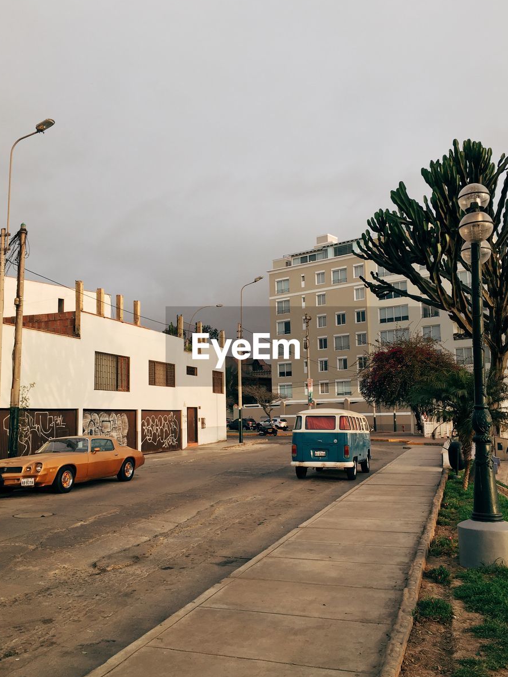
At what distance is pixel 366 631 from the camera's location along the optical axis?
200 inches

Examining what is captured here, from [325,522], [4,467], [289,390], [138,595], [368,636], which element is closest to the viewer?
[368,636]

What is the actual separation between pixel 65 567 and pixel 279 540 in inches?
124

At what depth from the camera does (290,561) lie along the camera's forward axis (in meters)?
7.47

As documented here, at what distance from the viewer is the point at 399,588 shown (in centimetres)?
638

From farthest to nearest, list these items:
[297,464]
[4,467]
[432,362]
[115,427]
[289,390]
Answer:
[289,390] → [432,362] → [115,427] → [297,464] → [4,467]

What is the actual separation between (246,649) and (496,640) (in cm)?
219

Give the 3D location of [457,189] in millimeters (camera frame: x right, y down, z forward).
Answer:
(5297, -3900, 15209)

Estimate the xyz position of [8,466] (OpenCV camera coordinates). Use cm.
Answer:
(-608, 317, 1423)

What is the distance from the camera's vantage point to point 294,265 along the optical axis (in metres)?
77.1

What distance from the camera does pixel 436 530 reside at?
987cm

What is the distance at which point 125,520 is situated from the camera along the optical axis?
1111 centimetres

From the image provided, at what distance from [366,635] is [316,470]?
14764 mm

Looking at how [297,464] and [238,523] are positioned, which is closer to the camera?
[238,523]

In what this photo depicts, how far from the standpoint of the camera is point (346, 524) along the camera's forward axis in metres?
9.96

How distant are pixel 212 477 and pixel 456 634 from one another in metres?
13.5

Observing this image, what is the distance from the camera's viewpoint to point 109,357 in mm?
28115

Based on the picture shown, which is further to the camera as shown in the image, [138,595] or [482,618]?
[138,595]

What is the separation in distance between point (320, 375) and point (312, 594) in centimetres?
6517

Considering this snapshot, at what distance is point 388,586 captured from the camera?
6449 millimetres

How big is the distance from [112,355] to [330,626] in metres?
24.4

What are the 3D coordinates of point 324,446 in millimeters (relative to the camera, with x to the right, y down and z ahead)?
(2072, 3179, 16983)

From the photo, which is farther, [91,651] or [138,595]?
[138,595]
